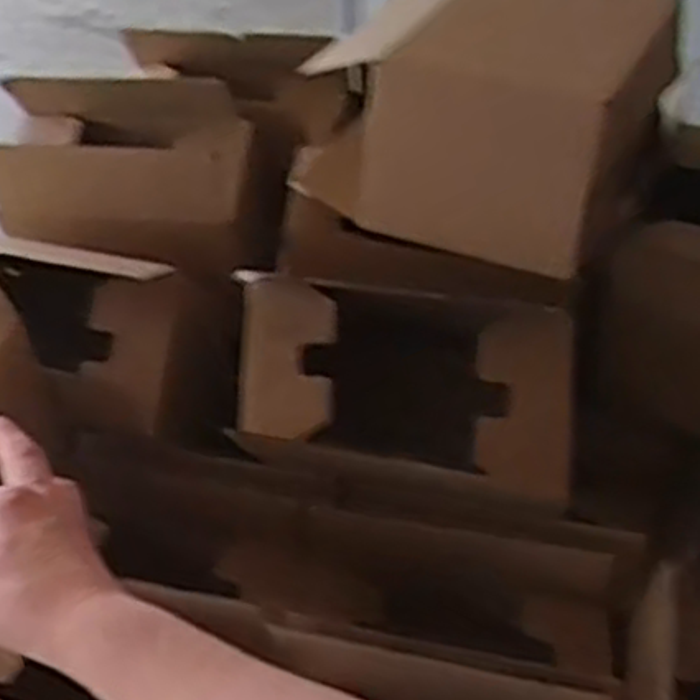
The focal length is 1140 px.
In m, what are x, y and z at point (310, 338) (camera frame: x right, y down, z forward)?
(-0.029, -0.008, 0.819)

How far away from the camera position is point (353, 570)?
0.893m

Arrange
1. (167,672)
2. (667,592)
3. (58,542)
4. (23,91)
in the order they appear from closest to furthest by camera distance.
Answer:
(167,672)
(58,542)
(667,592)
(23,91)

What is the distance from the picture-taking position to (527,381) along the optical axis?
0.786m

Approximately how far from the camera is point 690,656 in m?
0.810

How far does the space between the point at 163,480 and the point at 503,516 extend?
266 millimetres

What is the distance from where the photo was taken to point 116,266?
0.837 metres

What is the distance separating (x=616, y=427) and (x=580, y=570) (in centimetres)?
16.3

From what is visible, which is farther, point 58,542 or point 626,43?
point 626,43

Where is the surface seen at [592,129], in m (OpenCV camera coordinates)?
(0.156, -0.143, 0.757)

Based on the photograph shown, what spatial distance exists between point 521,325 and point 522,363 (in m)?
0.026

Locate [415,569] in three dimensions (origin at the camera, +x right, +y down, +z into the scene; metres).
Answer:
(0.049, 0.164, 0.858)

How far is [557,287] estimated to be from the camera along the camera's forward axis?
806mm

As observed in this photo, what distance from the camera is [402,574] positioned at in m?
0.867

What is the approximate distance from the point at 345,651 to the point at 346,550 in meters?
0.148

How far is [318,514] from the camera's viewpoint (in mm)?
879

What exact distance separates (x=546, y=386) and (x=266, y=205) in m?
0.423

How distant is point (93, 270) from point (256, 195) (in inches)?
12.28

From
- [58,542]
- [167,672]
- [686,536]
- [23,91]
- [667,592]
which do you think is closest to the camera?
[167,672]

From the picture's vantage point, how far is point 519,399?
0.781 m

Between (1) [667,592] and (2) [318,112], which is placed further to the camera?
(2) [318,112]

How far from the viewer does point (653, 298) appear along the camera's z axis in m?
0.986

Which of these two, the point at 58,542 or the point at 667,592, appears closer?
the point at 58,542
